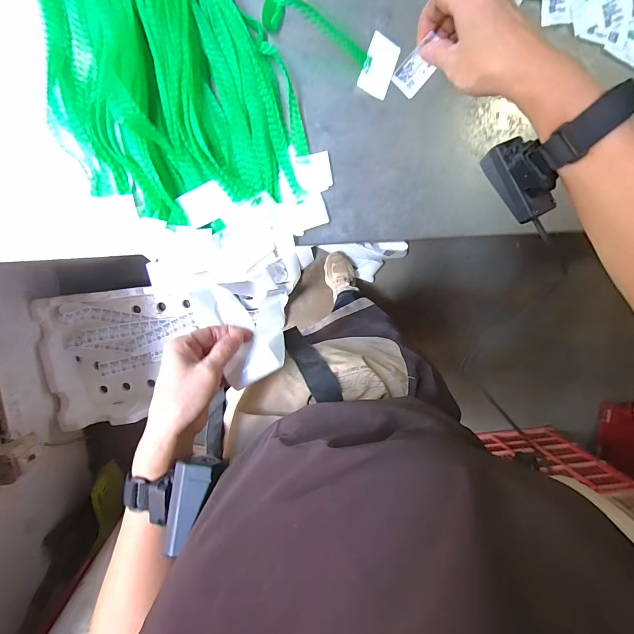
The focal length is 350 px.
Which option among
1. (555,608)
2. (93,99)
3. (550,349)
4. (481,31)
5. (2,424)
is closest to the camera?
(555,608)

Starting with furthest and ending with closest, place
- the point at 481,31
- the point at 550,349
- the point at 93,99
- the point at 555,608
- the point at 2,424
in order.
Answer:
the point at 550,349 > the point at 2,424 > the point at 93,99 > the point at 481,31 > the point at 555,608

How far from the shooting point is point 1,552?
35.60 inches

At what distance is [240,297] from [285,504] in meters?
1.048

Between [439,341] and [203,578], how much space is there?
131.7 centimetres

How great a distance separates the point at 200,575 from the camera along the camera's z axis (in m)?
0.199

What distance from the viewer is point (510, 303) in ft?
4.384

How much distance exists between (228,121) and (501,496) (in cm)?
42.9

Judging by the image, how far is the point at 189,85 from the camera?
0.378 m

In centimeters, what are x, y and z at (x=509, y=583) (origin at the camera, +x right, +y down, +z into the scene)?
(7.8, 10.9, 14.3)

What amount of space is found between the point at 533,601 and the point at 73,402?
1442 millimetres

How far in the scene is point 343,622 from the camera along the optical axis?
6.03 inches

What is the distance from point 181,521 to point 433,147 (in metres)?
0.483

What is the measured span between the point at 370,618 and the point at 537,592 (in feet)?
0.225

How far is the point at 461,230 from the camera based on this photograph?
0.468 m

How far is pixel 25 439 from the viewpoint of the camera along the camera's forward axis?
40.49 inches

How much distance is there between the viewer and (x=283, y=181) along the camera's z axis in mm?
421

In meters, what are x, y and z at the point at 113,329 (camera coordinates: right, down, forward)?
(-0.706, 0.043, 1.203)

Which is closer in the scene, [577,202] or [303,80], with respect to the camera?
[577,202]

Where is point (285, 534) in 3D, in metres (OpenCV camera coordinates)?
(-0.018, 0.125, 0.200)

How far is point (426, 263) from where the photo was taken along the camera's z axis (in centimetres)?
130.9

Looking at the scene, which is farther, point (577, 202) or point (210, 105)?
point (210, 105)
